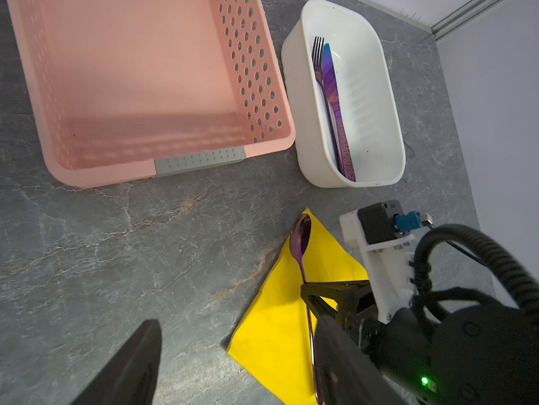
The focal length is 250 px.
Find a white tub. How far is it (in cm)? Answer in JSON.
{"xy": [369, 112], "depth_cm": 40.4}
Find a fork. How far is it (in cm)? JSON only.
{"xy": [318, 45], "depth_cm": 39.6}
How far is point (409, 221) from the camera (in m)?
0.207
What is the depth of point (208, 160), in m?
0.205
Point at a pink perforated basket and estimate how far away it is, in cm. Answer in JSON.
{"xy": [157, 90], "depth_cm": 28.0}
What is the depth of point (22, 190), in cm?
21.5
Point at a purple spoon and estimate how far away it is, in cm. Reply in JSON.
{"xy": [303, 226], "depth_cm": 32.8}
